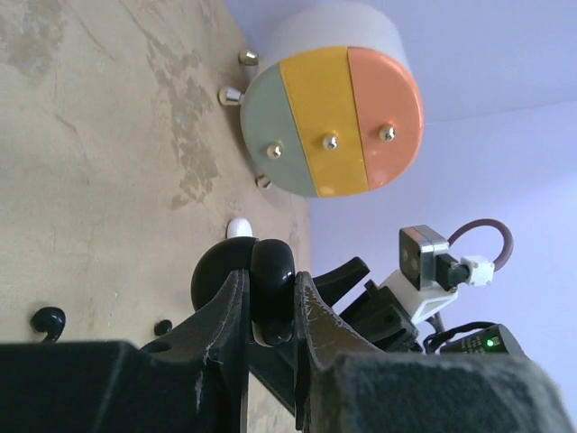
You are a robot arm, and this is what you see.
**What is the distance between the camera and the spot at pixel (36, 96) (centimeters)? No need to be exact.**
22 cm.

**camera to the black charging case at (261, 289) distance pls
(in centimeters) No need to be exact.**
12 cm.

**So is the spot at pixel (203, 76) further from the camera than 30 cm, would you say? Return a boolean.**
True

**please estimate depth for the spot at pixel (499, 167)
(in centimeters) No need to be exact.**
84 cm.

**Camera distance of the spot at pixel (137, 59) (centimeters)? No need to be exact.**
31 cm.

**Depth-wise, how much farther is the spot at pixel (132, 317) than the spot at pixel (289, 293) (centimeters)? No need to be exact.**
17 cm.

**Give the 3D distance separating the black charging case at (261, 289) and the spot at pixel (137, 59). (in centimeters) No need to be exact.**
29 cm.

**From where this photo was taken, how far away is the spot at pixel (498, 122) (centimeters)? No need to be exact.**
87 cm.

